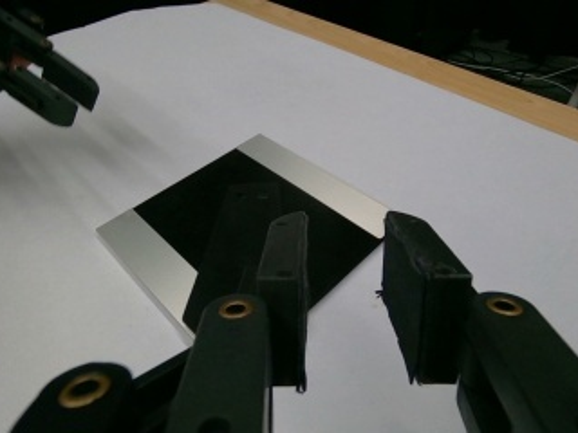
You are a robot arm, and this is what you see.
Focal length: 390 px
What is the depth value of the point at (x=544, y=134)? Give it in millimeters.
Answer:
The point at (x=544, y=134) sits about 347 mm away.
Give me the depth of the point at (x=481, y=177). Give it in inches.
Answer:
Somewhere near 12.3 in.
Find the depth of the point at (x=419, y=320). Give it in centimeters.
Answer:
Somewhere near 7.4 cm.
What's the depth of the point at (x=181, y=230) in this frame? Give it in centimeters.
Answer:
28.6 cm or so.
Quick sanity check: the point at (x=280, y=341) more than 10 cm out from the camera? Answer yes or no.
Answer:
No
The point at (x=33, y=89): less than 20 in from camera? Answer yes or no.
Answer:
Yes
